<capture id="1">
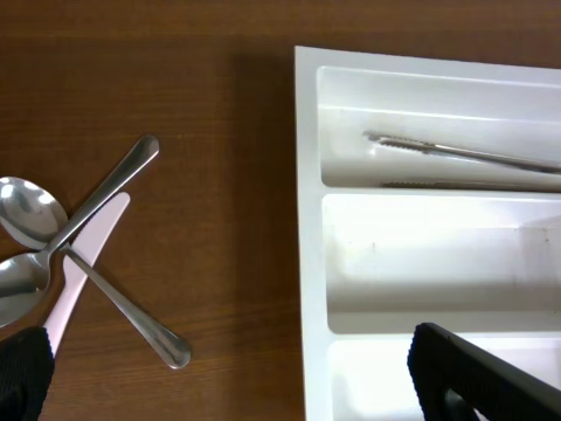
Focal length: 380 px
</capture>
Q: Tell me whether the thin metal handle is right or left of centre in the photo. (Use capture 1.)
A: left
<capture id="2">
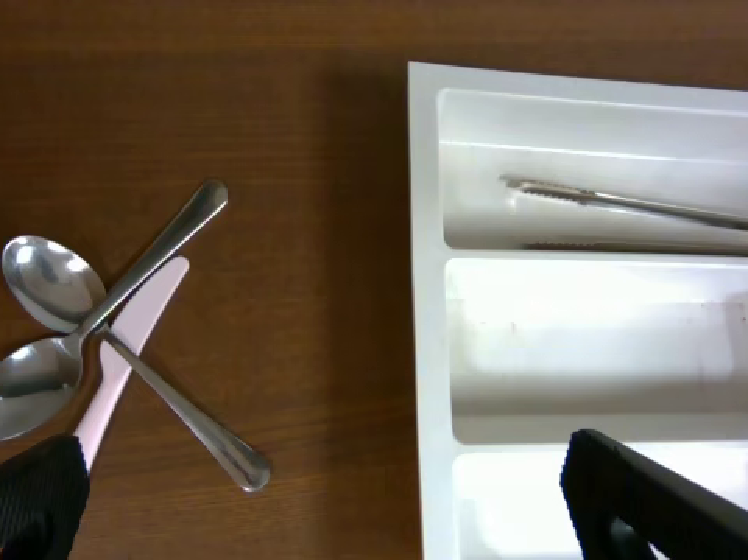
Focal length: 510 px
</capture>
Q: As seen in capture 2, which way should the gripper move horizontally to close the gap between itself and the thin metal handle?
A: left
